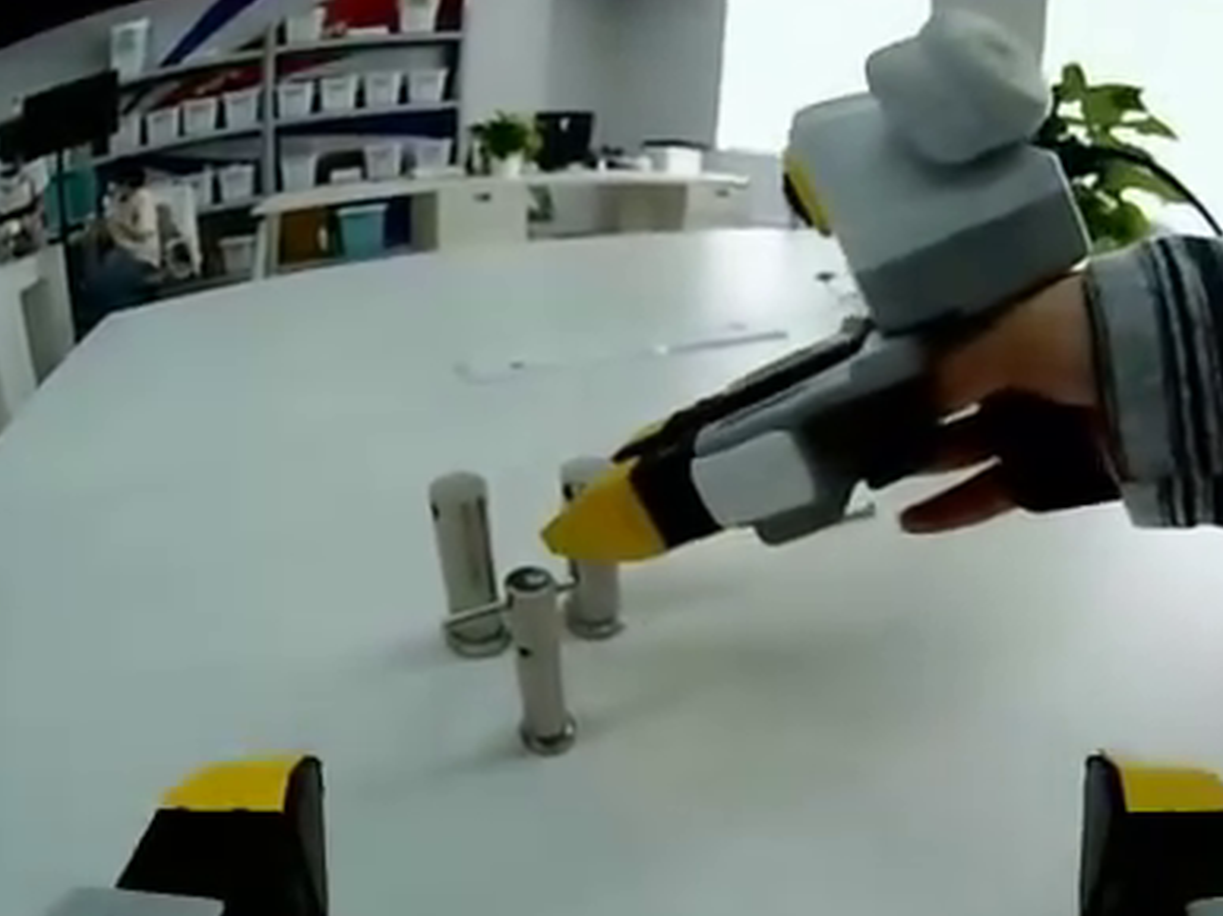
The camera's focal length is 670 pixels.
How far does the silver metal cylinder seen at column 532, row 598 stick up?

Approximately 6 cm

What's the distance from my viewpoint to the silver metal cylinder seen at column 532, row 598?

Approximately 17 cm

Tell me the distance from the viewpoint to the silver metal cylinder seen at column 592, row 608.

Approximately 24 cm

